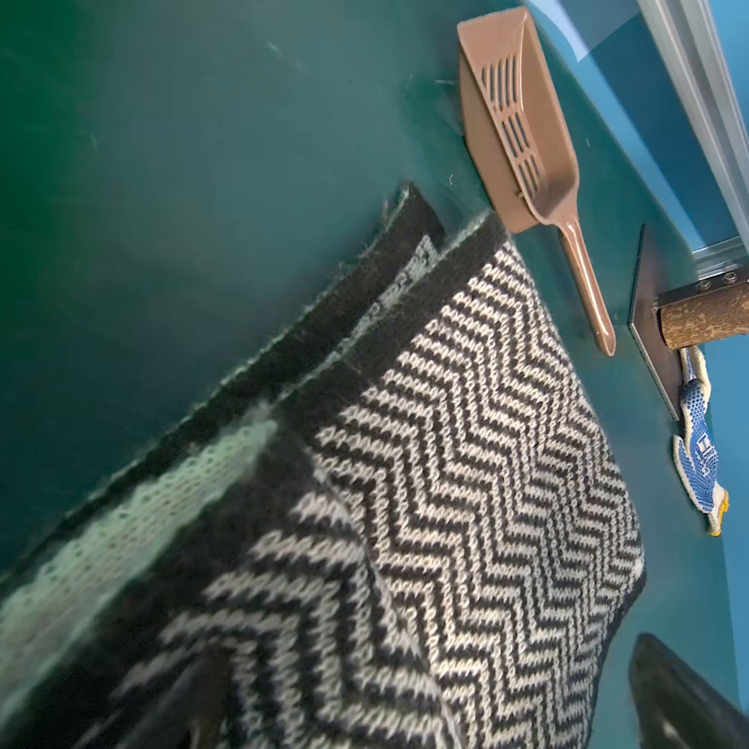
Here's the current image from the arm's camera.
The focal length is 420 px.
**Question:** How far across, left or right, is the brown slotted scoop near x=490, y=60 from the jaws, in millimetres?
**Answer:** Right: 31 mm.

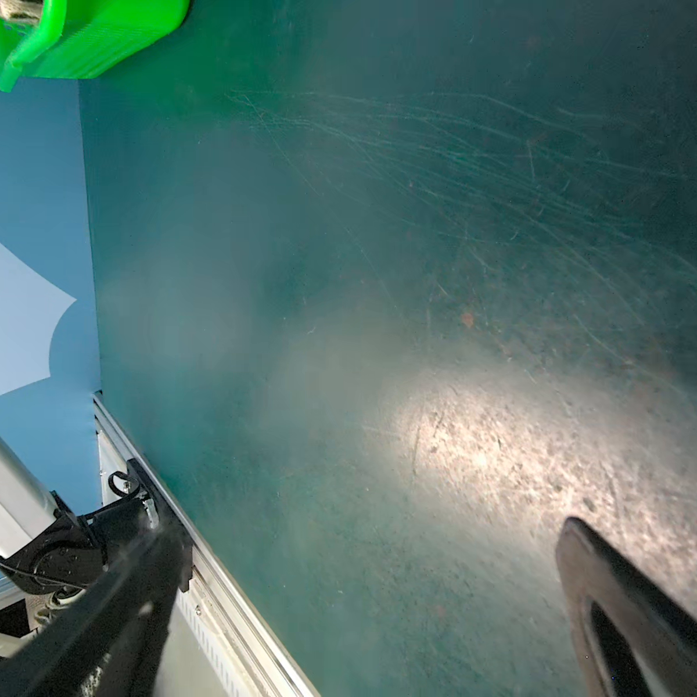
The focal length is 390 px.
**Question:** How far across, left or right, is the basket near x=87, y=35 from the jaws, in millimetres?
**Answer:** Left: 213 mm.

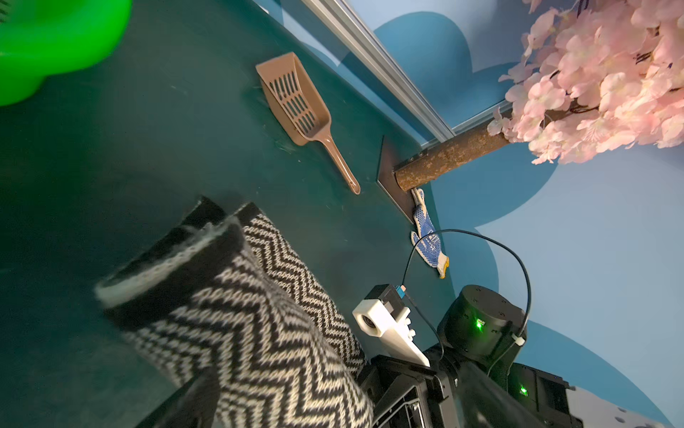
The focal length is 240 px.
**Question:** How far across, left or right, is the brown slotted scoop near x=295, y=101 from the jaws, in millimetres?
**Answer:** Left: 55 mm.

